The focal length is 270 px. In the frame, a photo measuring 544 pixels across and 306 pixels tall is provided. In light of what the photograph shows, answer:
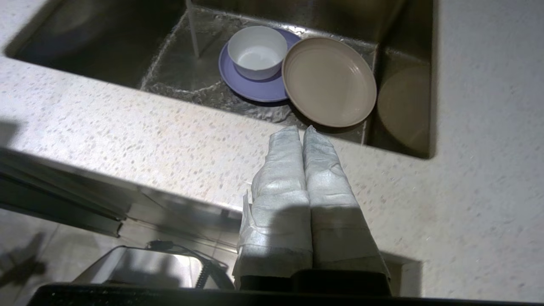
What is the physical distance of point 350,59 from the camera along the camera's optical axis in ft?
1.750

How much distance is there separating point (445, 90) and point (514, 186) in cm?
11.5

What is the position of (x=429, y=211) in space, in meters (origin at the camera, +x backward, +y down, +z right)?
(-0.249, 0.053, 0.142)

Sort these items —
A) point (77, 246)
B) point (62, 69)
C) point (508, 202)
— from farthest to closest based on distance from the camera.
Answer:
point (77, 246), point (62, 69), point (508, 202)

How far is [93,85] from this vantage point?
293 millimetres

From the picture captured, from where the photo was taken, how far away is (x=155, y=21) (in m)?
0.553

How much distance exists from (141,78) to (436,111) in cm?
51.7

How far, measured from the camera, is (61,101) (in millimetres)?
283

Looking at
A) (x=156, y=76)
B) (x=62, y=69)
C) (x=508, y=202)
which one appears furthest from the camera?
(x=156, y=76)

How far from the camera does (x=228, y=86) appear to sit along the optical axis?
0.526 metres

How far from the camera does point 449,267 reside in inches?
9.09

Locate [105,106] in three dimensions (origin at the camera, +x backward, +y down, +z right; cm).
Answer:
(-28.3, -4.9, -17.4)

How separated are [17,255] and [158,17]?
991 mm

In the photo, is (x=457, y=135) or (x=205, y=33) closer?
(x=457, y=135)

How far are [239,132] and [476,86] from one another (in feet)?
0.871

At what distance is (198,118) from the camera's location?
0.279 m

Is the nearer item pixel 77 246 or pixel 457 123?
pixel 457 123

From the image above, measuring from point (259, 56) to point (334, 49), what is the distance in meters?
0.149

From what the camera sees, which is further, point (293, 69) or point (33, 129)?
point (293, 69)

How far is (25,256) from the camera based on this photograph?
94.7 cm

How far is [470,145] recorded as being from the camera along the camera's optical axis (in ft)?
0.900

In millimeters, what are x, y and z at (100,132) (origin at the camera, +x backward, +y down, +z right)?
(-270, -21, -170)

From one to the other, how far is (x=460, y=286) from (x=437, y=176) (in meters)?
0.095
